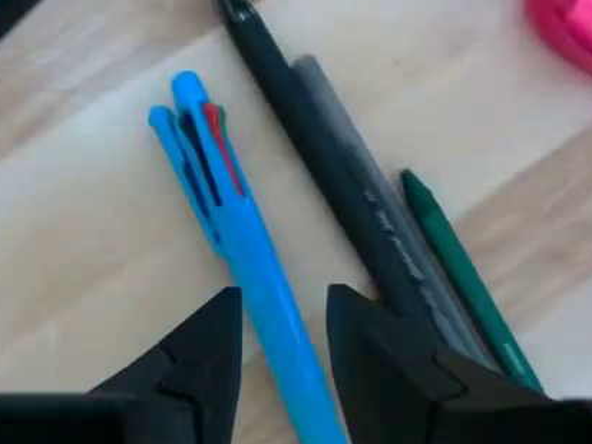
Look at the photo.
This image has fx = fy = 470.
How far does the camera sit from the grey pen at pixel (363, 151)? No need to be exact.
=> It's roughly 14 centimetres from the lens.
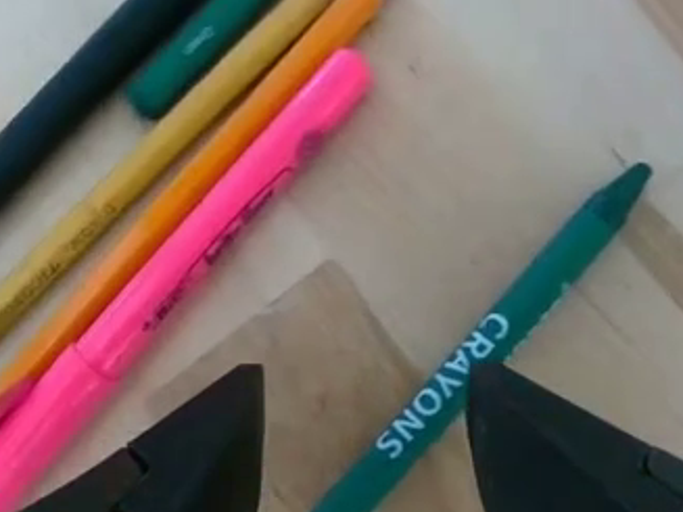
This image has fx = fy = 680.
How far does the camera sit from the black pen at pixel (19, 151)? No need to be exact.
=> It's roughly 13 centimetres from the lens.
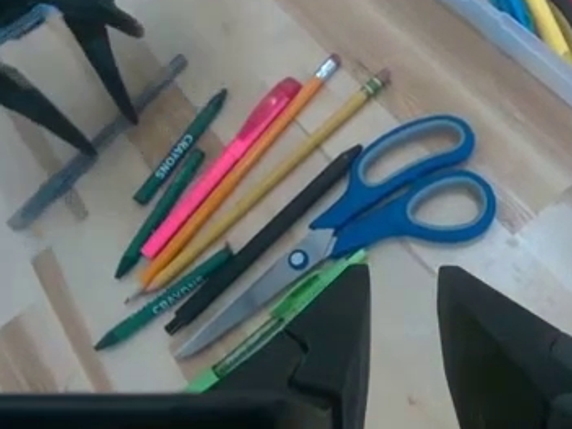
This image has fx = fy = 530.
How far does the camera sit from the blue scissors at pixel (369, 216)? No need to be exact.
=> It's roughly 28 centimetres from the lens.
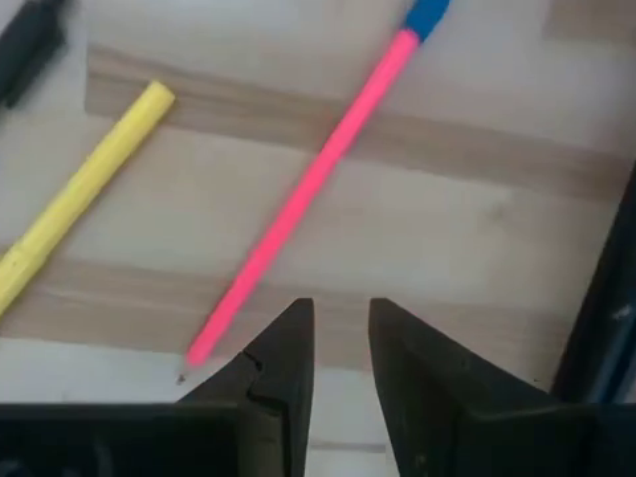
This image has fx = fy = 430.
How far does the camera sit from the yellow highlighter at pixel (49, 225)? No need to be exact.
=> It's roughly 15 centimetres from the lens.
